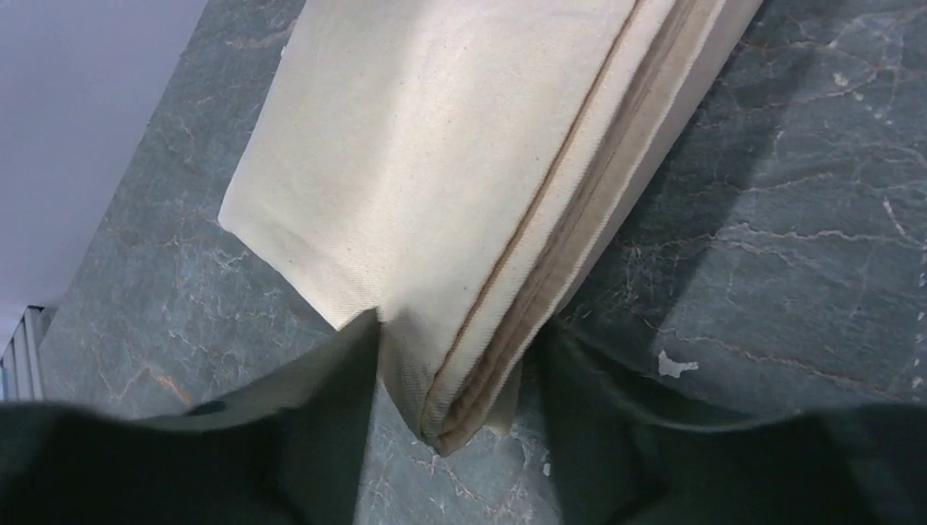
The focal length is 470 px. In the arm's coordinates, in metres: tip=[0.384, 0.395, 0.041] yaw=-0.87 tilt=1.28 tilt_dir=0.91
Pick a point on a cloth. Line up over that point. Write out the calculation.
Cloth: at (471, 123)
Where the gripper would land: (456, 317)
Offset right in the image ~ 0.022 m
Offset up in the image ~ 0.049 m
Image right, in the arm's axes = (cos(yaw), sin(yaw)) = (cos(-0.87), sin(-0.87)) = (0.645, -0.764)
Image up, in the arm's axes = (-sin(yaw), cos(yaw)) = (0.764, 0.645)
Move = offset right * image right + offset up * image up = 0.022 * (0.645, -0.764) + 0.049 * (0.764, 0.645) = (0.052, 0.015) m
Target = tip + move = (0.384, 0.395) + (0.052, 0.015) = (0.436, 0.410) m
Distance to move = sqrt(0.052**2 + 0.015**2) = 0.054 m
Already lined up (within 0.02 m)? 0.054 >= 0.02, so no
